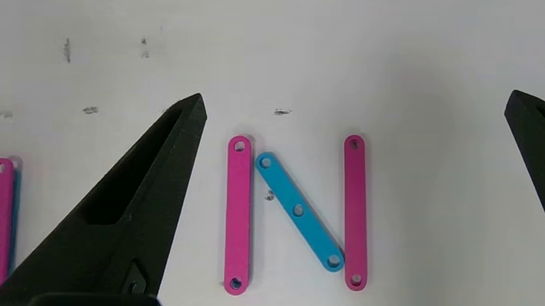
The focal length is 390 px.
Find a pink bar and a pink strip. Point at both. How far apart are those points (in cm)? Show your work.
Pink bar: pixel (0, 172), depth ≈ 35.1 cm
Pink strip: pixel (355, 212), depth ≈ 32.9 cm
Offset across the image ≈ 31.9 cm
Depth offset = 35.1 − 32.9 = 2.2 cm
Straight-line distance = √(offset across the image² + depth offset²) = √(31.9² + 2.2²) = 32.0 cm
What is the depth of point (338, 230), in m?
0.332
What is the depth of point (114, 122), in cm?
36.4
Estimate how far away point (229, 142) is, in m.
0.342
